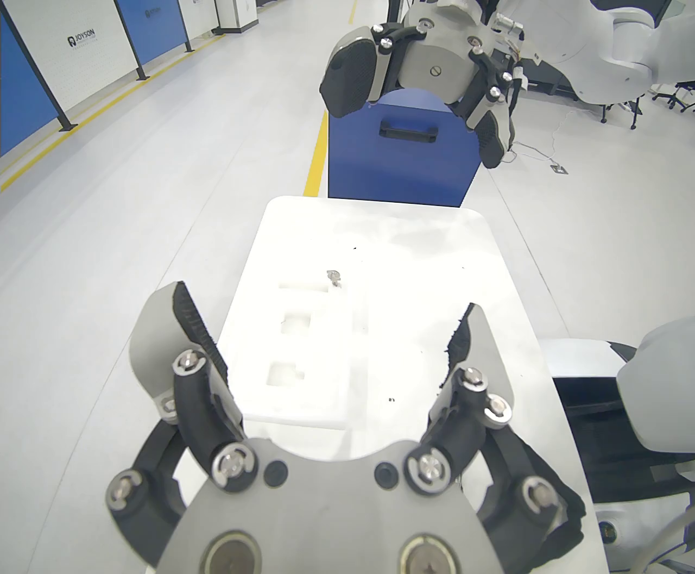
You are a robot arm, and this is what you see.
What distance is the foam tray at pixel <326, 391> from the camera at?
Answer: 39.3 cm.
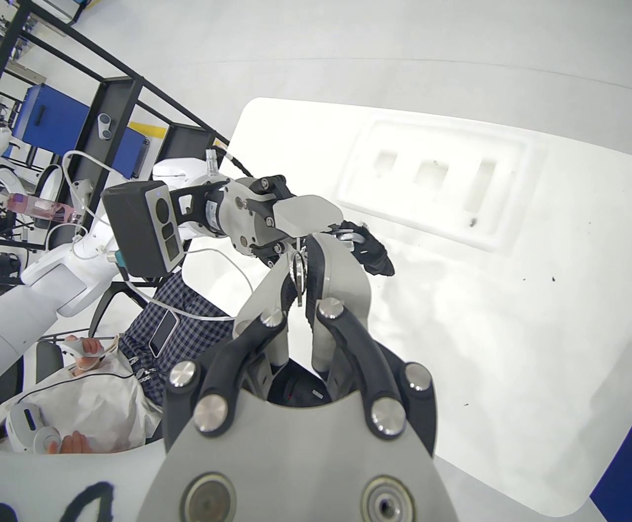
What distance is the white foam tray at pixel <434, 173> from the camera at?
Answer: 43.4 cm.
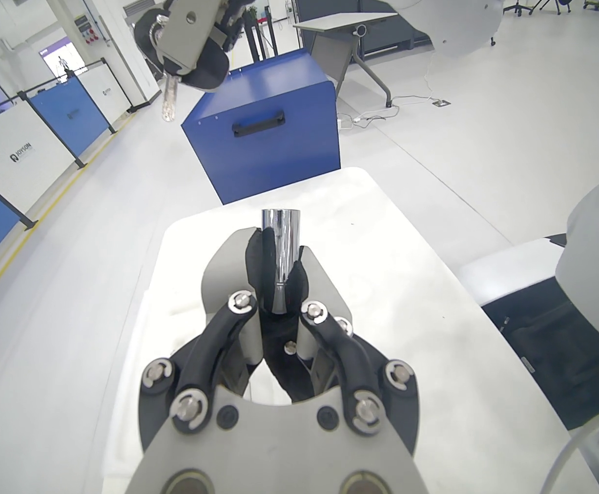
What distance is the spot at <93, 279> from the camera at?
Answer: 152.9 cm.
